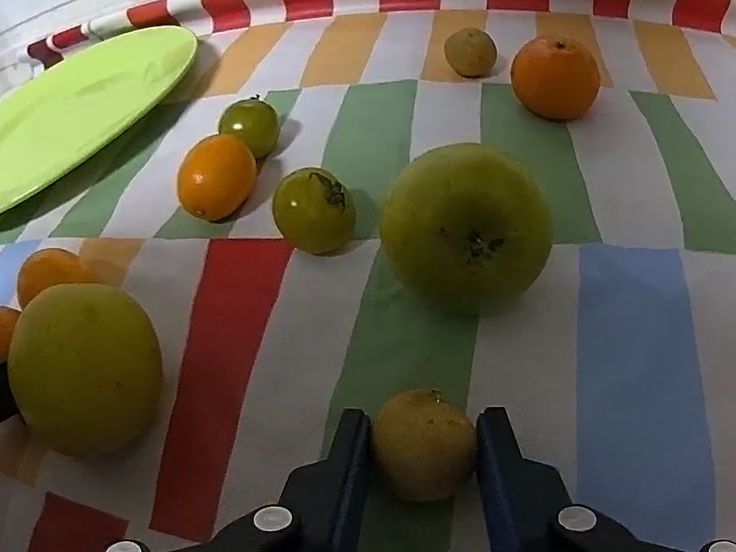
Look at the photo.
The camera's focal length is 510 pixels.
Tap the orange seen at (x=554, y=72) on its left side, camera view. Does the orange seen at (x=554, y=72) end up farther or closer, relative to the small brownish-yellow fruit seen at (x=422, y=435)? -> farther
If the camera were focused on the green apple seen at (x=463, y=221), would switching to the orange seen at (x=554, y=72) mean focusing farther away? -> yes
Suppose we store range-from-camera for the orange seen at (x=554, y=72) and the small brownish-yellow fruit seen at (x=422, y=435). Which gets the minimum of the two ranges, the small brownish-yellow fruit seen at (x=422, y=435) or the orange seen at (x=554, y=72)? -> the small brownish-yellow fruit
